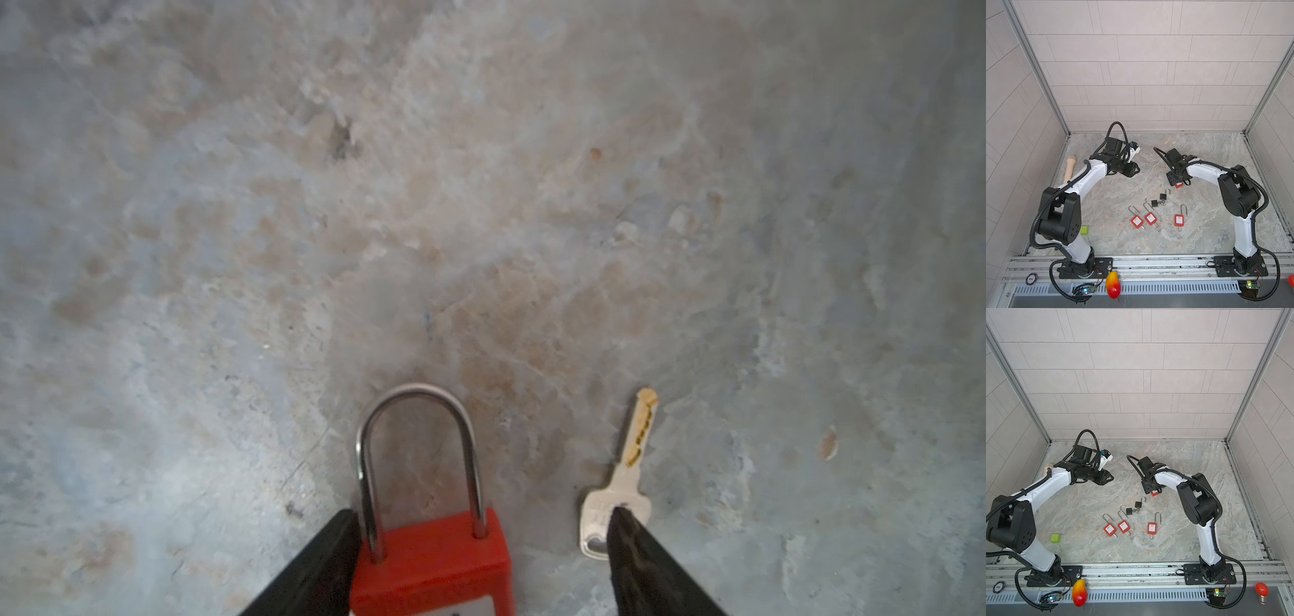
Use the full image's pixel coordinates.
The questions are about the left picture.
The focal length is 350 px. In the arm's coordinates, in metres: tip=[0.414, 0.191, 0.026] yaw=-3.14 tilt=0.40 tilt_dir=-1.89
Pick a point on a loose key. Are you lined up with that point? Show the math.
Loose key: at (619, 491)
Spot straight below the gripper: (470, 529)
Offset right in the image ≈ 0.048 m
Offset up in the image ≈ 0.002 m
Image right, in the arm's axes = (cos(yaw), sin(yaw)) = (cos(-3.14), sin(-3.14)) = (-1.000, -0.002)
Image up, in the arm's axes = (-sin(yaw), cos(yaw)) = (0.002, -1.000)
Move = offset right · image right + offset up · image up = 0.048 · (-1.000, -0.002) + 0.002 · (0.002, -1.000) = (-0.048, -0.002) m
Target = tip + move = (0.414, 0.191) + (-0.048, -0.002) = (0.366, 0.189) m
Length of the move = √((-0.048)² + (-0.002)²) = 0.048 m
Lined up (within 0.02 m)? 0.048 ≥ 0.02, so no
